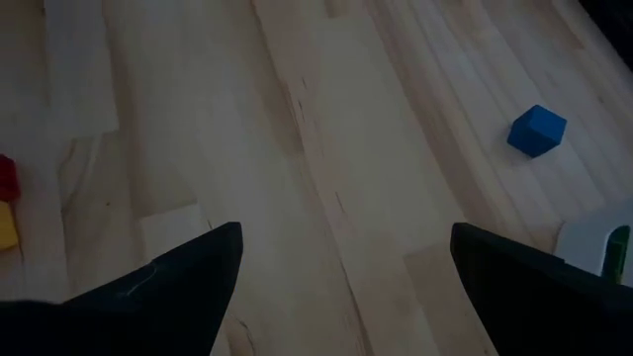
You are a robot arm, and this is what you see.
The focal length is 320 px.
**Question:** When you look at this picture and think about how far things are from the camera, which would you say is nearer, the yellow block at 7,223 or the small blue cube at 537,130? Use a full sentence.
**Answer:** Of the two, the yellow block at 7,223 and the small blue cube at 537,130, the one nearest the camera is the yellow block.

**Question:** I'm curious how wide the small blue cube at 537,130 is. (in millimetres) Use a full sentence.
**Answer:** The estimated width of the small blue cube at 537,130 is 40 mm.

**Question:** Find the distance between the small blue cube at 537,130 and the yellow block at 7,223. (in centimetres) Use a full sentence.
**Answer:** From the small blue cube at 537,130 to the yellow block at 7,223 it is 40.8 cm.

